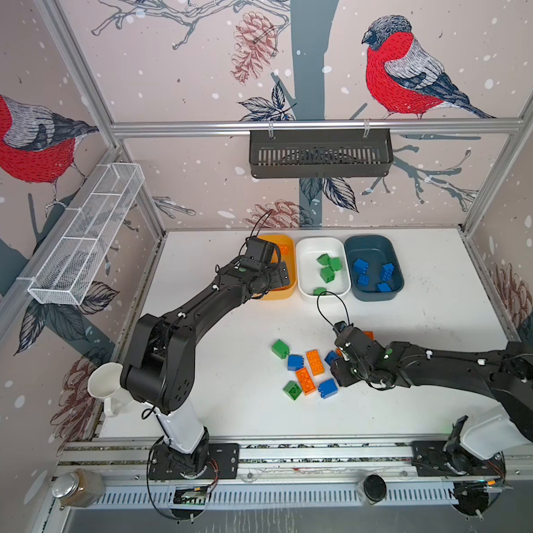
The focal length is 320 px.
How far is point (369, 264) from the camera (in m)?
1.09
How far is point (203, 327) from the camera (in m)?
0.53
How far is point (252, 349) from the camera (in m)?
0.91
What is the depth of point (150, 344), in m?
0.51
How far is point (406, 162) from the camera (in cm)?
107.6
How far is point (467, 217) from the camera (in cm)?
123.0
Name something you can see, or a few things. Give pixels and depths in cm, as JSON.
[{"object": "green lego brick", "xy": [281, 350], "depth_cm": 90.2}, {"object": "blue square lego brick", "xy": [361, 266], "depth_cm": 108.7}, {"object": "blue lego brick in pile", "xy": [293, 359], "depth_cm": 89.5}, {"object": "blue long lego brick", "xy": [387, 269], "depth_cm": 103.4}, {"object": "yellow plastic bin", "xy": [288, 240], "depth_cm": 112.0}, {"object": "black hanging wire basket", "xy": [271, 157], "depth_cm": 95.6}]
